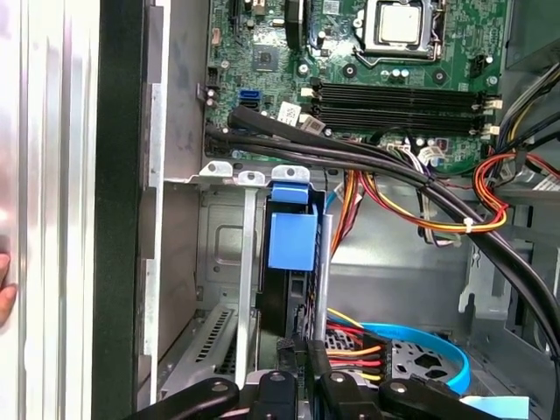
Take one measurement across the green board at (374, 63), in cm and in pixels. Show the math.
Physical size ≈ 24.5 cm
Edges: (208, 63), (500, 63)
Size in the image = 500 − 208 = 292 px
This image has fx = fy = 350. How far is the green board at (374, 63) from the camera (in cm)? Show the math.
Depth = focal length × physical size ÷ size in the image = 350 × 24.5 ÷ 292 = 29.4 cm
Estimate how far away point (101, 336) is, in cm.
15.0
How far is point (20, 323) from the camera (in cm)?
33.8
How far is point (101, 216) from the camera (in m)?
0.146
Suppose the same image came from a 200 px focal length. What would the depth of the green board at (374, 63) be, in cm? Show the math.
Depth = focal length × physical size ÷ size in the image = 200 × 24.5 ÷ 292 = 16.8 cm
